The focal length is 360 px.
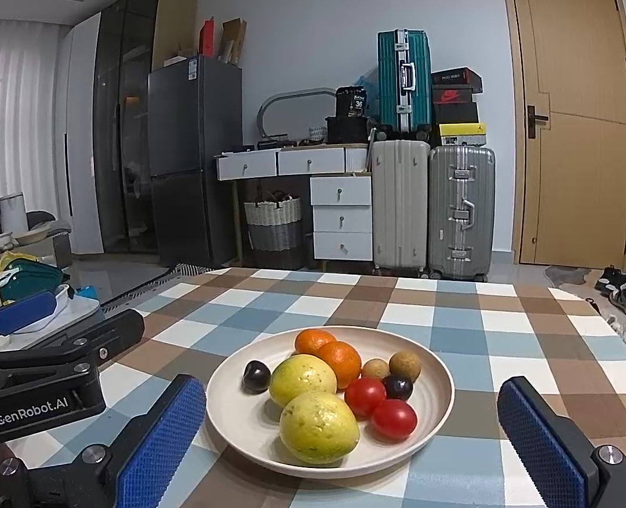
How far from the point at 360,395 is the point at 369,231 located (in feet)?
6.445

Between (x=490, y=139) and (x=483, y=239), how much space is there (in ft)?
3.197

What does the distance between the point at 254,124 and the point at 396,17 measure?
5.062ft

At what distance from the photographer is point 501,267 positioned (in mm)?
2336

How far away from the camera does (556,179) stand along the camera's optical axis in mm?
2224

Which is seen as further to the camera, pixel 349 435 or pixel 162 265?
pixel 162 265

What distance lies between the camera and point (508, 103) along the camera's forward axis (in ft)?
7.290

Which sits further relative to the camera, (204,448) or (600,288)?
(600,288)

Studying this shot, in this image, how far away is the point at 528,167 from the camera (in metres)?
2.284

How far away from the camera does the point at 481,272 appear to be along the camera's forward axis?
193.4 centimetres

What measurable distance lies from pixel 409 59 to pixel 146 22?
282.7cm

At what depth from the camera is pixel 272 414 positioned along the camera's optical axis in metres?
0.286

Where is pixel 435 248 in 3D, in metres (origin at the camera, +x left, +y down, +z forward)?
(-0.721, -0.040, 2.020)

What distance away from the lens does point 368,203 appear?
2.149 m

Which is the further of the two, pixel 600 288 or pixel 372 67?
pixel 372 67

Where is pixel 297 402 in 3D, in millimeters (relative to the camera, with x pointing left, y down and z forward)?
(12, 100, 226)

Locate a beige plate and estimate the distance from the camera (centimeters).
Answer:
(242, 419), 27.6 centimeters

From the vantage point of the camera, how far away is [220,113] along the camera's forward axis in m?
2.774
